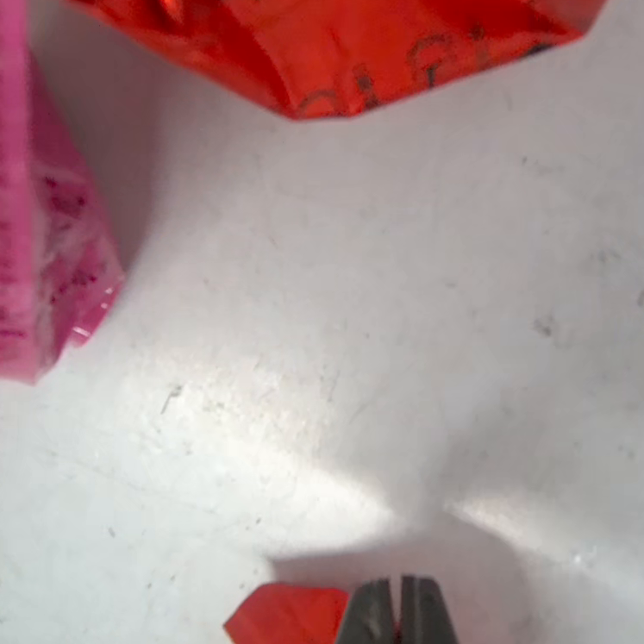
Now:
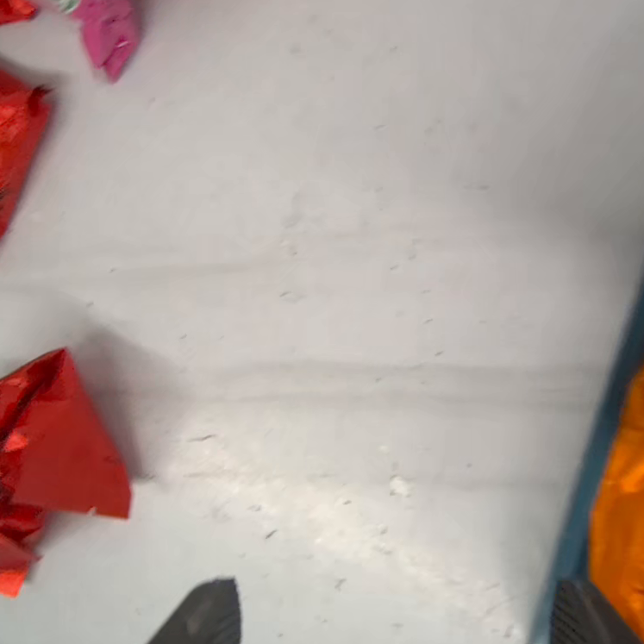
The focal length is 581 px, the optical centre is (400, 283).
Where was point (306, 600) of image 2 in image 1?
out of view
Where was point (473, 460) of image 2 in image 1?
out of view
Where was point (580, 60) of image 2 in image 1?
out of view
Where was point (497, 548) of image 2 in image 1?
out of view
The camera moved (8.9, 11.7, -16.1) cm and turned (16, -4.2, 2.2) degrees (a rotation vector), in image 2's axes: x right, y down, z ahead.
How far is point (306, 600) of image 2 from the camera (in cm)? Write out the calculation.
Match in image 1: out of view, so can't triangulate
Estimated depth ≈ 24.3 cm
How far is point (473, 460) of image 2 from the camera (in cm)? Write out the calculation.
Match in image 1: out of view, so can't triangulate
Estimated depth ≈ 23.1 cm
